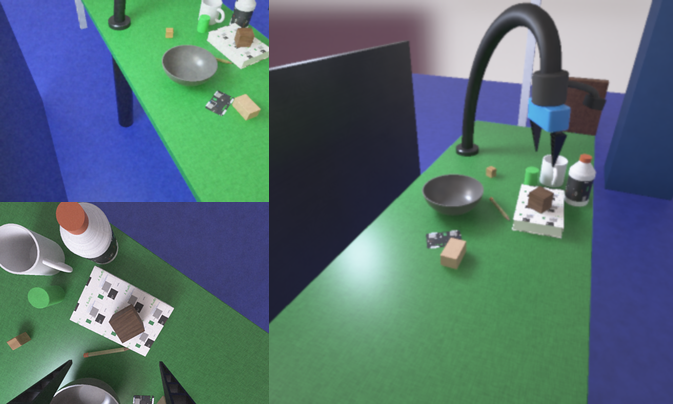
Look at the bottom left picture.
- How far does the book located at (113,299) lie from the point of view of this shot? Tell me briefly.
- The depth of the book located at (113,299) is 26.2 centimeters.
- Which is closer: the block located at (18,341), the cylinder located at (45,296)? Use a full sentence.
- Weighing the block located at (18,341) against the cylinder located at (45,296) for camera distance, the nearer is the cylinder.
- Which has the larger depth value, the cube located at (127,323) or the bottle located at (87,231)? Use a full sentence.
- Comparing how far the cube located at (127,323) and the bottle located at (87,231) are from the camera, the farther is the cube.
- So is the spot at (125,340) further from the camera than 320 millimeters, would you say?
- no
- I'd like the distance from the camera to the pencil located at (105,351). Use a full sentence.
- In this image, the depth of the pencil located at (105,351) is roughly 30.9 centimeters.
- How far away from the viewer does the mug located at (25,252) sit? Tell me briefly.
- The mug located at (25,252) sits 26.3 centimeters from the camera.
